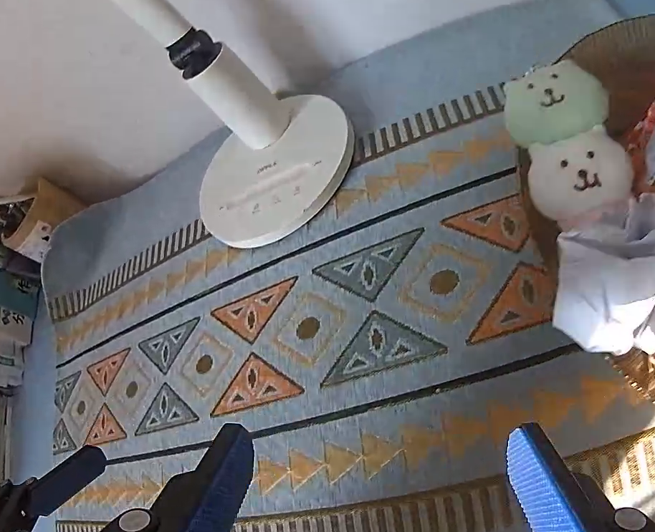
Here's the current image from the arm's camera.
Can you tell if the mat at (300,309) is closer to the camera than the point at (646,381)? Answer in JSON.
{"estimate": false}

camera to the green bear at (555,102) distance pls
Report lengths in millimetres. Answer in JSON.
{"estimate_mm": 173}

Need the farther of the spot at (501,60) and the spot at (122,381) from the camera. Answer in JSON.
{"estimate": "spot at (122,381)"}

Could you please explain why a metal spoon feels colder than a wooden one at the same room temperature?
Metal conducts heat away from your hand faster than wood does.

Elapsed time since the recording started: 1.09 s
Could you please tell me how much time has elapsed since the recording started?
1.09 seconds

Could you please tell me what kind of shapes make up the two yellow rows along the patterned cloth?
Repeating triangles

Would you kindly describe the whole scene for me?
A blue-grey cloth with geometric patterns covers a surface next to a pale wall, and a white stand with a round base rests on it. At the right, a brown container holds soft-looking items, including green and white ones with smiling animal faces. Dark gripper fingers reach in from the bottom, and a few assorted items sit at the left edge.

